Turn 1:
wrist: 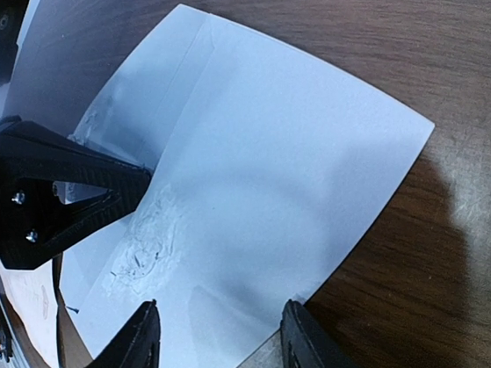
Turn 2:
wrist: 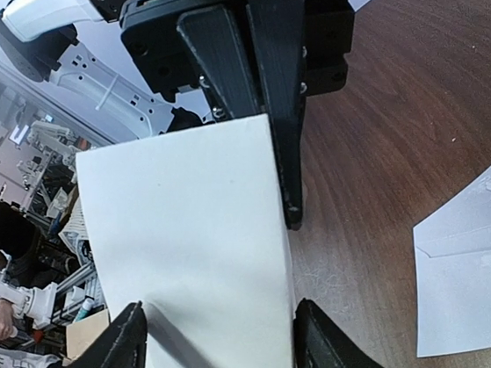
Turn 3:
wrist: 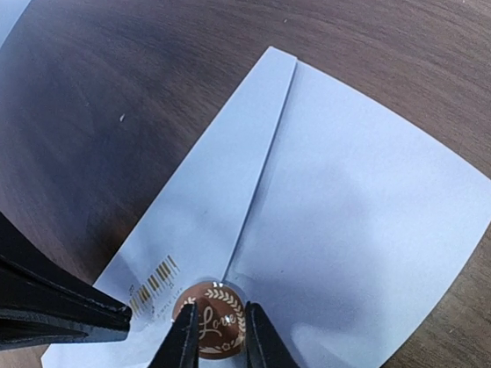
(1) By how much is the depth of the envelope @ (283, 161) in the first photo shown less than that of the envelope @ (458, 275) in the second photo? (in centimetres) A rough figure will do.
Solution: 9 centimetres.
